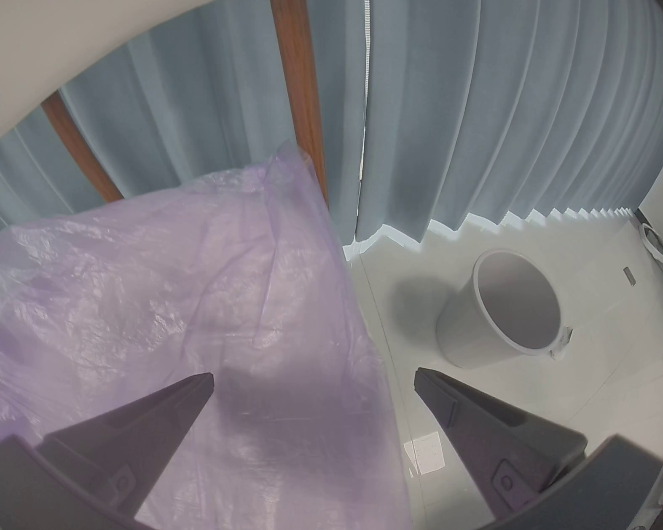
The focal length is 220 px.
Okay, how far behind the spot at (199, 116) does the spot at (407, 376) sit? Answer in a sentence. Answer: The depth offset of the spot at (407, 376) relative to the spot at (199, 116) is 17 centimeters.
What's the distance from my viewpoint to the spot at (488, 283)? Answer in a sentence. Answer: In camera coordinates, the spot at (488, 283) has a depth of 47 centimeters.
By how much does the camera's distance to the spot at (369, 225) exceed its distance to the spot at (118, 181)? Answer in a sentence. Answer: The distance from the camera to the spot at (369, 225) exceeds that to the spot at (118, 181) by 32 centimeters.
